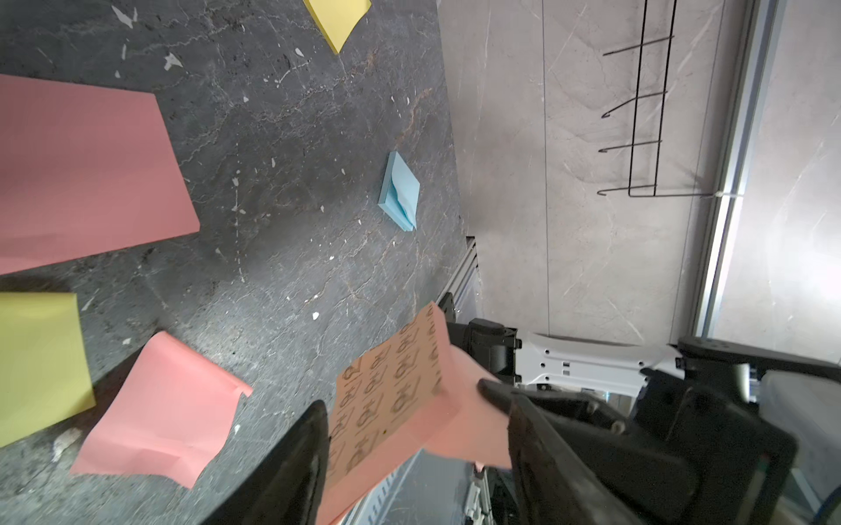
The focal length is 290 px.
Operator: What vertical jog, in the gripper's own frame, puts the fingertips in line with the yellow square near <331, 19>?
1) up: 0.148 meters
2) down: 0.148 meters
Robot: 1
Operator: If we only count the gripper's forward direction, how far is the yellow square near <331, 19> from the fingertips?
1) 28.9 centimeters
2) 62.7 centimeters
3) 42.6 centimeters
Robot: 1
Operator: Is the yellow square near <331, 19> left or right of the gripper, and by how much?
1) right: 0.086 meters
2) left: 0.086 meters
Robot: 2
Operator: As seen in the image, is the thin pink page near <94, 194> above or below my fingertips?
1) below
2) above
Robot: 2
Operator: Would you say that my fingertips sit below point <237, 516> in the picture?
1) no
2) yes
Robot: 1
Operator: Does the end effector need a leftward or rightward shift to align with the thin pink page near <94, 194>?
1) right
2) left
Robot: 2
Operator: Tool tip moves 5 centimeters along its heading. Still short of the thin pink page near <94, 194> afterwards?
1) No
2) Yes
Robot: 2
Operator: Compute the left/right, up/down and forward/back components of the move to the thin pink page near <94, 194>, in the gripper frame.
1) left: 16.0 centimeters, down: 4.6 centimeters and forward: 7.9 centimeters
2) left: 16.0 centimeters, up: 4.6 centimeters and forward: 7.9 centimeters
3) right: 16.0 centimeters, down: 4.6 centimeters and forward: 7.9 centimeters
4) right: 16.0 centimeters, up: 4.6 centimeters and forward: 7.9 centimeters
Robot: 2
